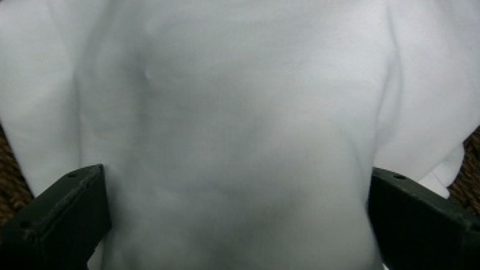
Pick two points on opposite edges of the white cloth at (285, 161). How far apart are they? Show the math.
Physical span ≈ 19.9 cm
Edges: (18, 161), (460, 161)
Span in the image = 460 − 18 = 442 px
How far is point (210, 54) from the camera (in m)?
0.087
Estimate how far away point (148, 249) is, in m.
0.089
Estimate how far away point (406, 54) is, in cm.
10.1
